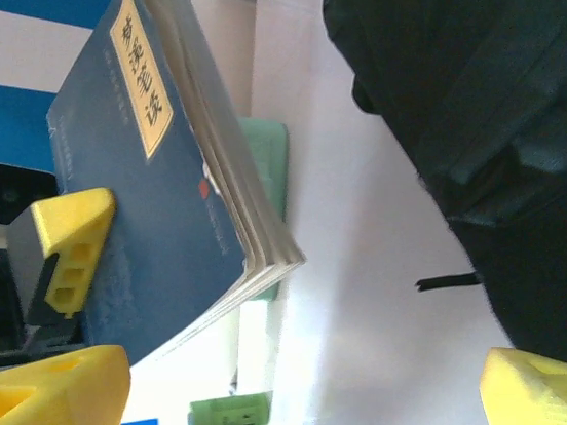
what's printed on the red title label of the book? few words Label is yellow, not red; reads 梦溪笔谈
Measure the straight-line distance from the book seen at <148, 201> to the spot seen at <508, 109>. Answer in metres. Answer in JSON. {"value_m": 0.156}
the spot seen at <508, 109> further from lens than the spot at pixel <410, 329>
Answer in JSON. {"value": false}
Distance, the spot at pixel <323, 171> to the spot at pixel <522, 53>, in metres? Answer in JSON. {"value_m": 0.294}
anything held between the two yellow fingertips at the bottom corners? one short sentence No, nothing is held between those two fingertips.
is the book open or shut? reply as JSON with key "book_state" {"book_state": "shut"}
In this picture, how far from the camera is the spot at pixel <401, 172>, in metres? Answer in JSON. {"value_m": 0.317}
